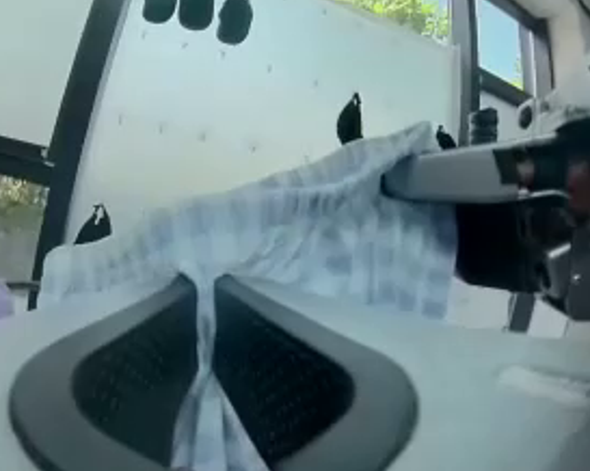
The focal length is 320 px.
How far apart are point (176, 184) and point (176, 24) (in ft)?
1.957

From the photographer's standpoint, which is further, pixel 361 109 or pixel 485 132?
pixel 361 109

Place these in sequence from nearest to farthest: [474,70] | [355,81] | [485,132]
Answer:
[485,132] → [355,81] → [474,70]

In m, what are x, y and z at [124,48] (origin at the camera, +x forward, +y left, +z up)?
(0.890, 0.579, 0.625)

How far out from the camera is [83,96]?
0.799 m

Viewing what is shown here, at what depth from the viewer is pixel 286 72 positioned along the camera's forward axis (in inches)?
46.12

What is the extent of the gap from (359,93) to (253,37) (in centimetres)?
52.3

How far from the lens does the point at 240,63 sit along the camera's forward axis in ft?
3.564

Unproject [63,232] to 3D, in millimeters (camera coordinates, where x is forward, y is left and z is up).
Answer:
(881, 704, -35)

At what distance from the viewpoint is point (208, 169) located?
112.7cm

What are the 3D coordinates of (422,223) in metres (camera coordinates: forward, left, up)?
(0.207, -0.077, 0.005)

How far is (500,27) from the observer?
5.814 feet

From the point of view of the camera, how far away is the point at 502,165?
0.160 m

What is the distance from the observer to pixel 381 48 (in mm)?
1349

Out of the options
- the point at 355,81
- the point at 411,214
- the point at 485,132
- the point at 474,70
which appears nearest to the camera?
the point at 411,214

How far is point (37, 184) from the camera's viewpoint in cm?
88.7

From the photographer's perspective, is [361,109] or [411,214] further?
[361,109]

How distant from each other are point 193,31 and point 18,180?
824mm

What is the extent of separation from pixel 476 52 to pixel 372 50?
657 millimetres

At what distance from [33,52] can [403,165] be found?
1.174 meters

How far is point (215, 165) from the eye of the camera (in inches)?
44.63

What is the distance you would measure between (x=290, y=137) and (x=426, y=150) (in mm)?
1092

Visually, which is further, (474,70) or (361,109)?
(474,70)
